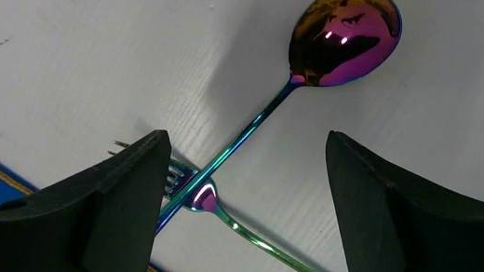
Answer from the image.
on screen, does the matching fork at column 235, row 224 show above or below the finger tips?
In the picture, the matching fork at column 235, row 224 is below the finger tips.
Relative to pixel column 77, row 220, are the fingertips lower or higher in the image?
The fingertips are higher in the image.
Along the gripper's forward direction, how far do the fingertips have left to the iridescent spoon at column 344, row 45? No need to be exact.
I'd say 3 cm.
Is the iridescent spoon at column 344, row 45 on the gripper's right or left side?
Right, judging by the image.
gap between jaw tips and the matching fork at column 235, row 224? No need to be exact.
roughly 7 cm
